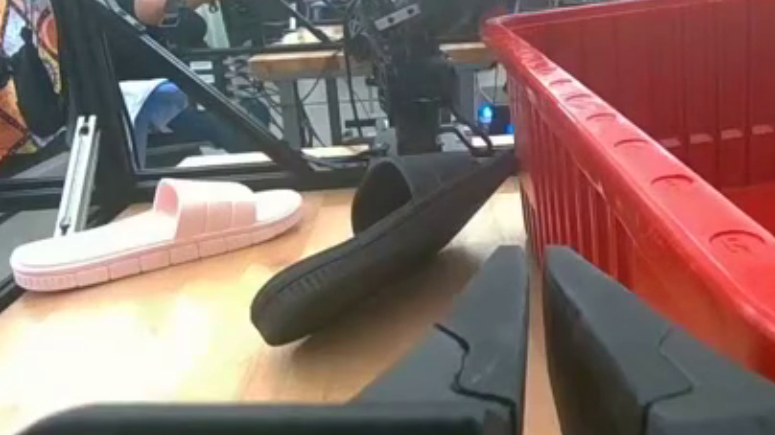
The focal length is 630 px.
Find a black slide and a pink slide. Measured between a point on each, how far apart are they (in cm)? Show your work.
Black slide: pixel (426, 190), depth ≈ 48.7 cm
Pink slide: pixel (211, 217), depth ≈ 60.0 cm
Difference across the image ≈ 21.8 cm
Depth difference = 60.0 − 48.7 = 11.3 cm
Distance = √(difference across the image² + depth difference²) = √(21.8² + 11.3²) = 24.6 cm
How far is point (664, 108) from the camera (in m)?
0.620
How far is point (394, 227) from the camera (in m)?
0.455
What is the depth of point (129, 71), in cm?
72.9
